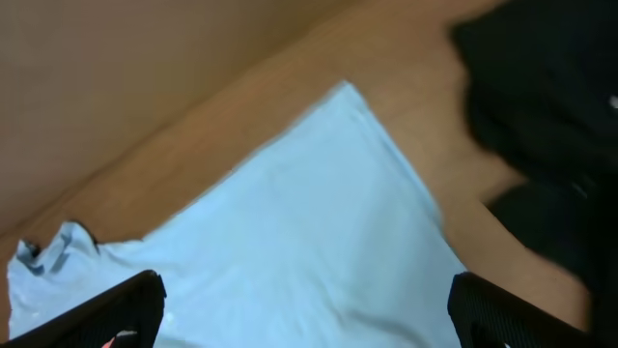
Looking through the camera, the point at (479, 42) is about 37.7 cm away.
The z-distance from the camera to the black garment at (531, 67) is 35.6 cm.
The point at (378, 50) has a depth from the camera of 41.4 cm.
Straight-line distance, the point at (479, 42) to the black garment at (531, 67): 6.5 cm.
